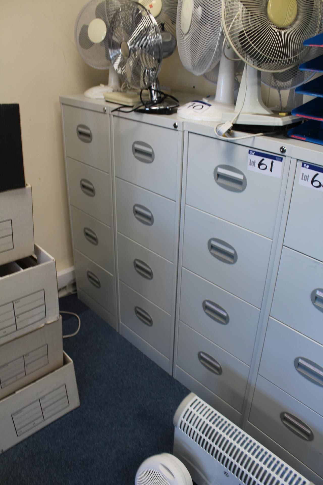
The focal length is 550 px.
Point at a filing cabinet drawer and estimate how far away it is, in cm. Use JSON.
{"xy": [231, 185], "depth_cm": 215.8}
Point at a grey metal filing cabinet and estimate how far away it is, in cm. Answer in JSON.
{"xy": [224, 262], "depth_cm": 229.4}
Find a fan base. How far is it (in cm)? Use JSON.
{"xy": [260, 120], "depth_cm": 203.4}
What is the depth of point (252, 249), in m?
2.167
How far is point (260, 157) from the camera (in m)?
2.026
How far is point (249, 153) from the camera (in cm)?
205.6
